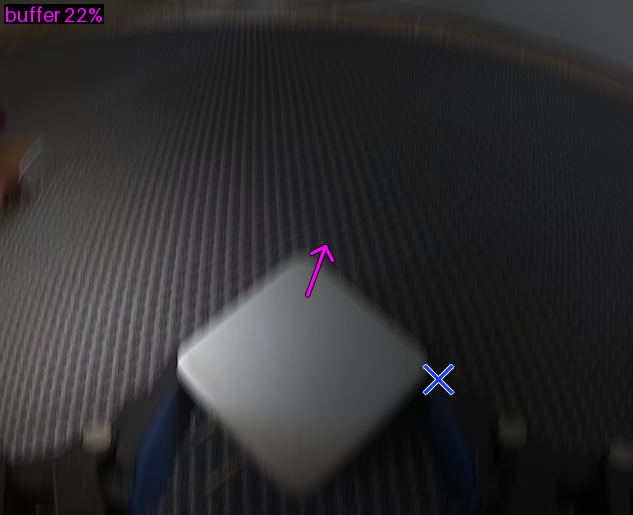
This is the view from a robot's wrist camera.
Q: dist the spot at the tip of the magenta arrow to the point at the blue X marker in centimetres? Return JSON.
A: {"value_cm": 8.0}
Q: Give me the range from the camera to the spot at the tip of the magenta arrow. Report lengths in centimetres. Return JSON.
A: {"value_cm": 16.1}
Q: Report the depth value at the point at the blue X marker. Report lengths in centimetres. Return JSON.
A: {"value_cm": 9.4}
